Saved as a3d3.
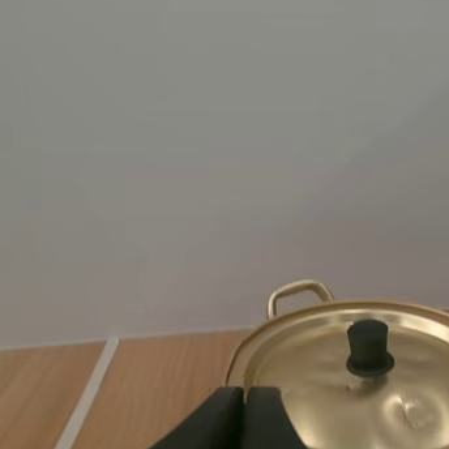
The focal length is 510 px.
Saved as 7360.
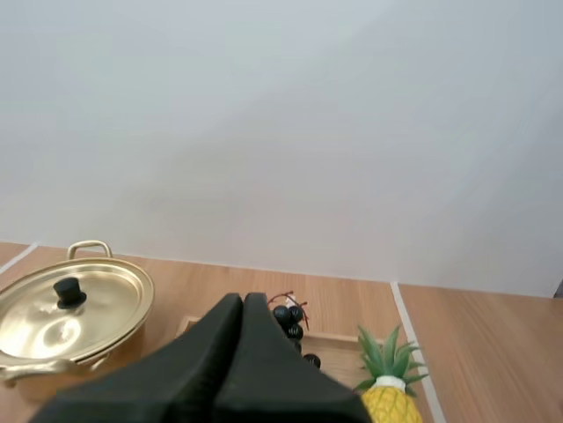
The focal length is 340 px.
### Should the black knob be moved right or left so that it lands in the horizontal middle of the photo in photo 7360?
Right

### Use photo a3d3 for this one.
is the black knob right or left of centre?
Right

